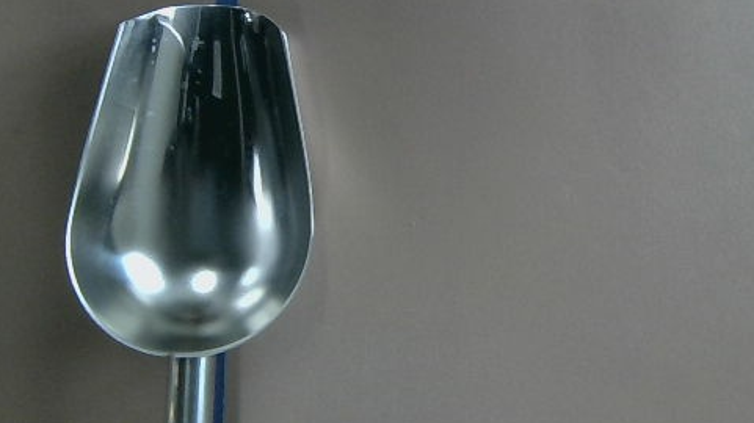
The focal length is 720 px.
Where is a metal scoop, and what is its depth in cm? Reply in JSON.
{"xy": [192, 216], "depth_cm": 30.6}
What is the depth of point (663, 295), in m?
0.349
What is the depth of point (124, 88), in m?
0.309
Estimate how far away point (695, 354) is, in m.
0.351
